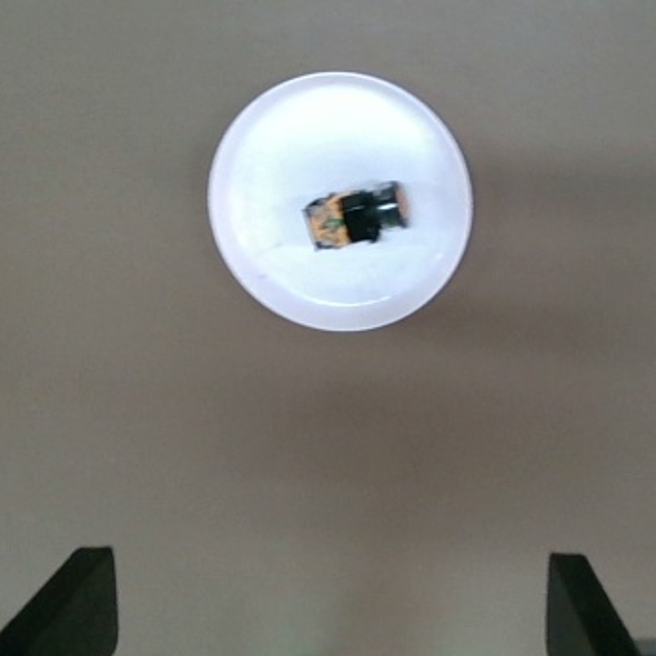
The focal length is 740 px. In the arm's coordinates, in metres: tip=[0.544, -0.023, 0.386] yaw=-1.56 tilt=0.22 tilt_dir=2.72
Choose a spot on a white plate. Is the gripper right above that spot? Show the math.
White plate: pixel (320, 134)
Going straight down, the gripper lands at: (415, 222)
Gap right in the image ≈ -0.066 m
Gap up in the image ≈ 0.062 m
Image right, in the arm's axes = (cos(yaw), sin(yaw)) = (cos(-1.56), sin(-1.56)) = (0.011, -1.000)
Image up, in the arm's axes = (-sin(yaw), cos(yaw)) = (1.000, 0.011)
Move = gap right · image right + gap up · image up = -0.066 · (0.011, -1.000) + 0.062 · (1.000, 0.011) = (0.061, 0.067) m
New position = tip + move = (0.544, -0.023) + (0.061, 0.067) = (0.605, 0.044) m
Distance to move = √(0.061² + 0.067²) = 0.091 m
Lined up (within 0.02 m)? 0.091 ≥ 0.02, so no
